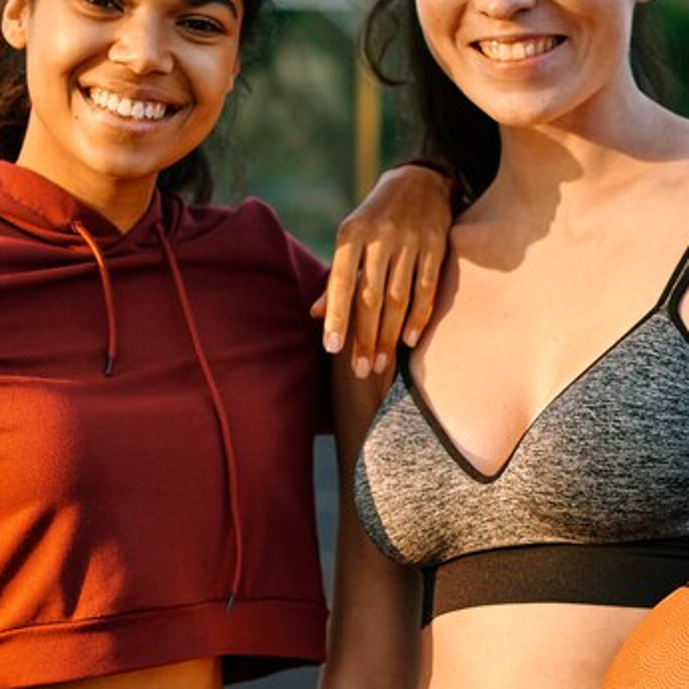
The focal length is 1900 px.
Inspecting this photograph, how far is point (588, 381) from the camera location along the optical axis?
240 cm

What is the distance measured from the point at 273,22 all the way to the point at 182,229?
0.46 m

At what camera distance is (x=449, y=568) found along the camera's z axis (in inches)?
99.7

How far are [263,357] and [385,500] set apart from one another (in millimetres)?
333

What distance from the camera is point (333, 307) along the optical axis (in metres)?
2.71

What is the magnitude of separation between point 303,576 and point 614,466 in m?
0.57

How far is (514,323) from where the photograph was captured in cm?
260

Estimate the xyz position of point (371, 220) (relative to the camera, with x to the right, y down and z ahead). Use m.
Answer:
(0.04, -0.19, 2.85)

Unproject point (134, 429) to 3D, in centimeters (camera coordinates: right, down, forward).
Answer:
(-28, 11, 251)

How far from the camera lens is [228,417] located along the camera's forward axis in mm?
2615

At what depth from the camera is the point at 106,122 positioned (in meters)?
2.62

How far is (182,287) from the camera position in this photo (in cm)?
271

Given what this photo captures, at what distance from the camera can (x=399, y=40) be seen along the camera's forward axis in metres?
3.08

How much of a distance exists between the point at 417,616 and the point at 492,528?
307mm

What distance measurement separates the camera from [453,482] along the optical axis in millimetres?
2473

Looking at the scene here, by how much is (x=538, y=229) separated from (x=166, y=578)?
2.37 feet

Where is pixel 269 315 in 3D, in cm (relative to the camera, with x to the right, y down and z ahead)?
(-11, -4, 281)

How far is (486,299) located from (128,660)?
71 centimetres
